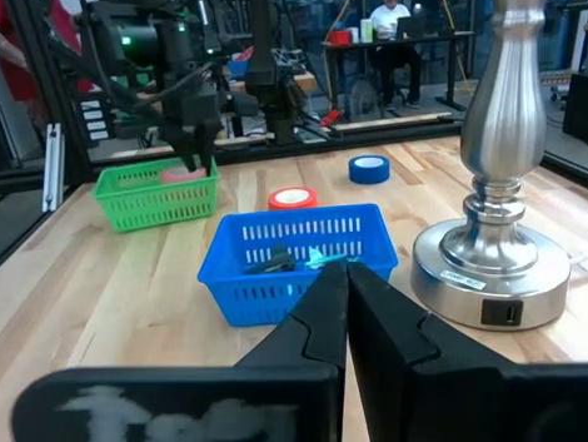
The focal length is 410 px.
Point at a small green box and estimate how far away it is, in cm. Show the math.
Pixel: (143, 203)
Edges: (100, 202), (216, 183)
Size in pixels = √((216 - 100)² + (202 - 183)²) = 118 px
True size ≈ 14.0 cm
Depth = focal length × true size / size in pixels = 410 × 14.0 / 118 = 48.6 cm
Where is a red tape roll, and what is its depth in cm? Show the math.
Pixel: (295, 197)
Edges: (267, 200), (316, 195)
Size in pixels = √((316 - 267)² + (200 - 195)²) = 49 px
True size ≈ 6.2 cm
Depth = focal length × true size / size in pixels = 410 × 6.2 / 49 = 51.9 cm
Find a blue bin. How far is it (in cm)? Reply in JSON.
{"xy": [343, 229], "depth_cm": 40.7}
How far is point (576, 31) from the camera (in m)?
4.116
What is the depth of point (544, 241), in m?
0.354
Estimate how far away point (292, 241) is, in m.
0.411
